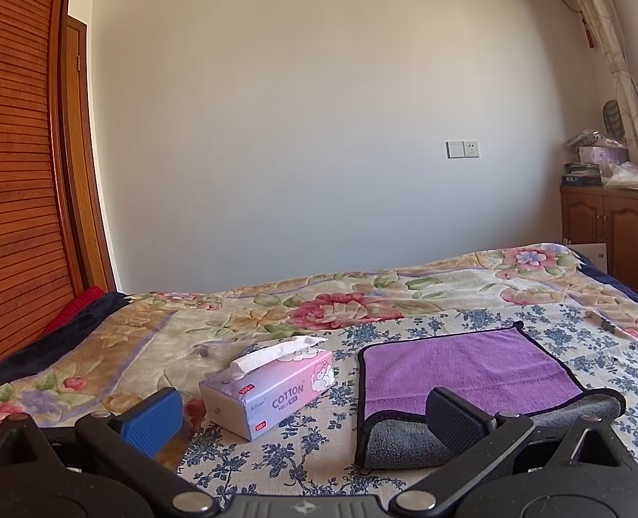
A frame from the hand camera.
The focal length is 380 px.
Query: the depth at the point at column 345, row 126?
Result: Roughly 1.782 meters
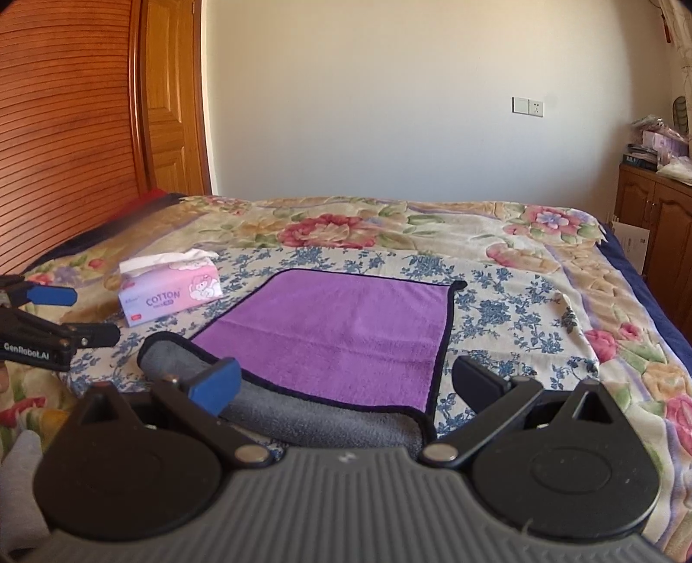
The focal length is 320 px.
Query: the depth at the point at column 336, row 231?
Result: Roughly 0.802 meters
